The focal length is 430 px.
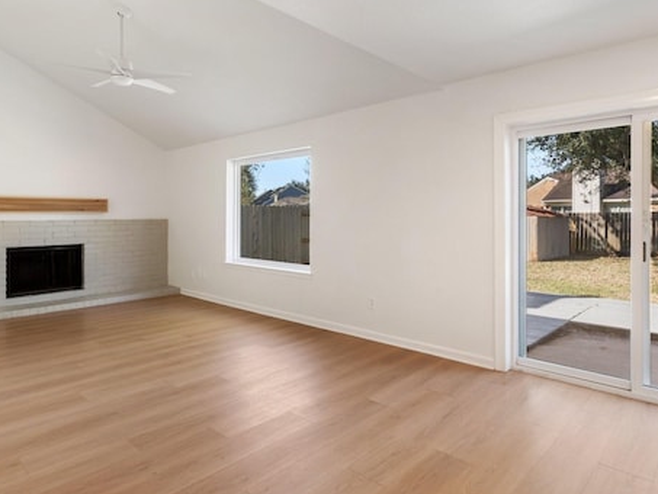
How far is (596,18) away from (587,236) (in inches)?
58.2

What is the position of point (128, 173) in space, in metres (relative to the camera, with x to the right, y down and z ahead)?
(-3.07, -1.14, 6.82)

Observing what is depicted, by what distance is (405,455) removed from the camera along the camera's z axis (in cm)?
226

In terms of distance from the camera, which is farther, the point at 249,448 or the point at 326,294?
the point at 326,294

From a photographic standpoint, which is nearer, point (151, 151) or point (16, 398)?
point (16, 398)

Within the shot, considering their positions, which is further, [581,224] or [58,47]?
[58,47]

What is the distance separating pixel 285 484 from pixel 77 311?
5033mm

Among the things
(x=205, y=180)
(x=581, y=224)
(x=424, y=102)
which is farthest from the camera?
(x=205, y=180)

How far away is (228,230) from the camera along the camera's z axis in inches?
244

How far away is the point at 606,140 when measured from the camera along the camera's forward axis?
2.98m

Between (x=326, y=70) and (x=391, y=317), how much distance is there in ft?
7.79

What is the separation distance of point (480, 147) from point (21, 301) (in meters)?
6.06

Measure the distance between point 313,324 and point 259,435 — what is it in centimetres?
243

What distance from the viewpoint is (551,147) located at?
10.8 ft

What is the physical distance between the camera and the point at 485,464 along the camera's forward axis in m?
2.15

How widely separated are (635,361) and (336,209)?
2959 mm

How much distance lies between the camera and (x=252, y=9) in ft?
10.9

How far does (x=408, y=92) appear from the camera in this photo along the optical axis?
3844mm

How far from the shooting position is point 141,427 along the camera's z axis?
2.67 meters

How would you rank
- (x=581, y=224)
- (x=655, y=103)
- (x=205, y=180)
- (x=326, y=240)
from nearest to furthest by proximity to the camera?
1. (x=655, y=103)
2. (x=581, y=224)
3. (x=326, y=240)
4. (x=205, y=180)

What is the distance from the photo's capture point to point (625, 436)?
7.74 ft

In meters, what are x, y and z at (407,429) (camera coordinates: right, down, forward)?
(0.47, 1.06, 2.53)

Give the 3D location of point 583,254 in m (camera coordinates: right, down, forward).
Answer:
(1.92, 0.06, 3.13)
